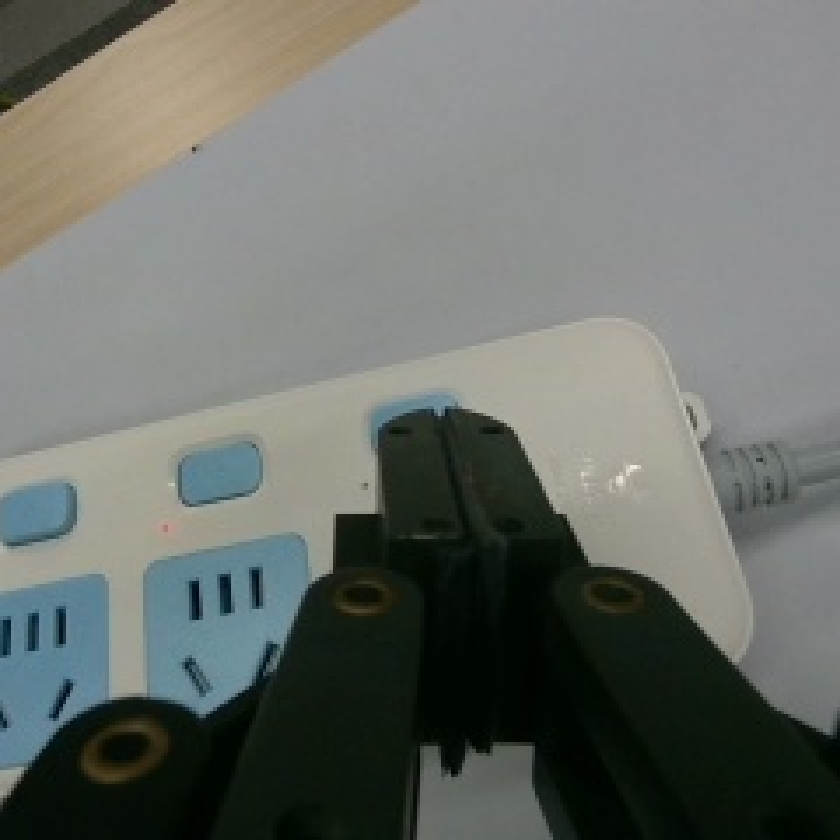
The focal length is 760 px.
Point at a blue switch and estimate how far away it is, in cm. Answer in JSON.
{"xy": [222, 470], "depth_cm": 15.7}
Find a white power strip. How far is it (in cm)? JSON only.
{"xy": [124, 551], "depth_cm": 15.6}
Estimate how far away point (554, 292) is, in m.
0.190
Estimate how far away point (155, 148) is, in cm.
27.2
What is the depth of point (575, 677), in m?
0.066
